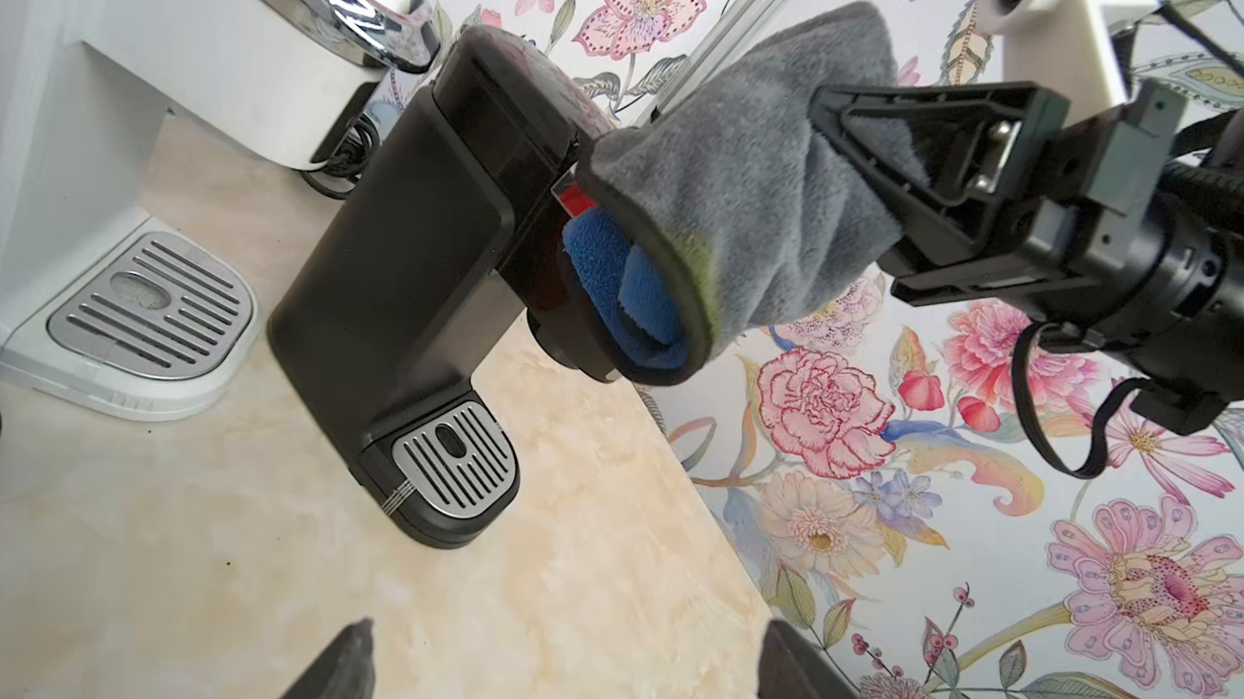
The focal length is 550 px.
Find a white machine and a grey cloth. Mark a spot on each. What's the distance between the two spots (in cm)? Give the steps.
White machine: at (36, 4), depth: about 17.5 cm
Grey cloth: at (749, 211), depth: about 20.1 cm
Gap across the image: about 24.4 cm
Depth gap = 20.1 - 17.5 = 2.6 cm
Total distance = sqrt(gap across the image^2 + depth gap^2) = sqrt(24.4^2 + 2.6^2) = 24.5 cm
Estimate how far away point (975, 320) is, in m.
0.568
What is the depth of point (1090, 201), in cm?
17.6
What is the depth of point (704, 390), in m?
0.737
